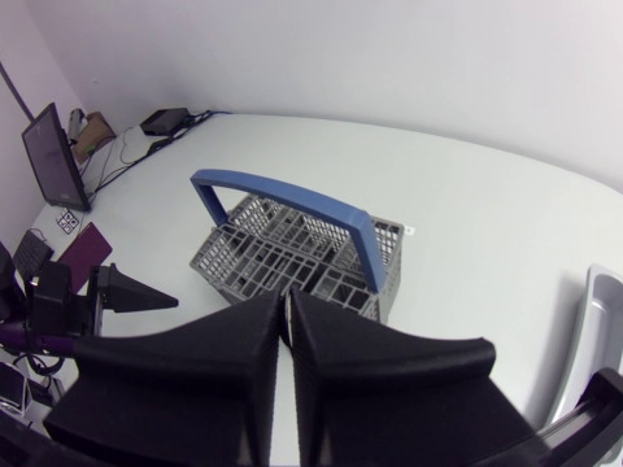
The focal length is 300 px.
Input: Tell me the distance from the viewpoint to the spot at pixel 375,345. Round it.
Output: 5 cm.
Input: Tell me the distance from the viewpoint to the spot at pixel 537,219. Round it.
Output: 38 cm.
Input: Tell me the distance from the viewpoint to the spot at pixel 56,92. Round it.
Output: 150 cm.
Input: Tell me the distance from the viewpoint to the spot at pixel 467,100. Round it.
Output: 48 cm.
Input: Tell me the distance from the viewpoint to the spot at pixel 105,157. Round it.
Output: 107 cm.
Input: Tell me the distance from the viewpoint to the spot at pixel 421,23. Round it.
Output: 41 cm.
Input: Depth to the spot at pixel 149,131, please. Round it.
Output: 100 cm.
